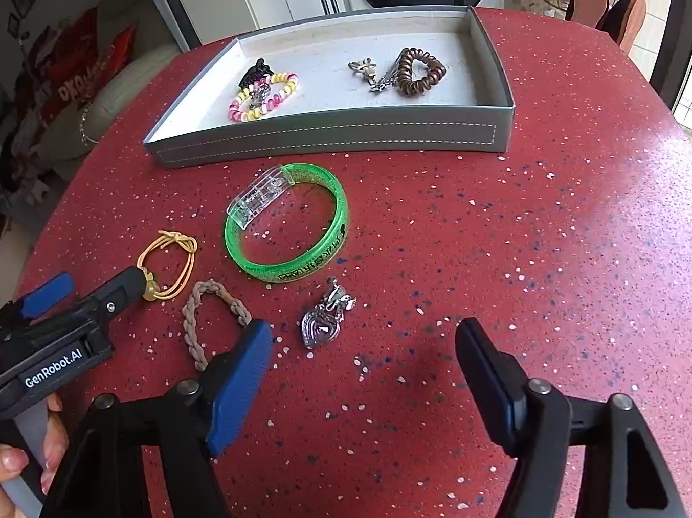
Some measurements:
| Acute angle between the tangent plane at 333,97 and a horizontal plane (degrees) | 0 |
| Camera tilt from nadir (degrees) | 31 |
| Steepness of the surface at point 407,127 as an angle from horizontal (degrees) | 88 |
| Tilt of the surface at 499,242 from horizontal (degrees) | 0 |
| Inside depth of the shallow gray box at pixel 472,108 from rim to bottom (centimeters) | 3.1 |
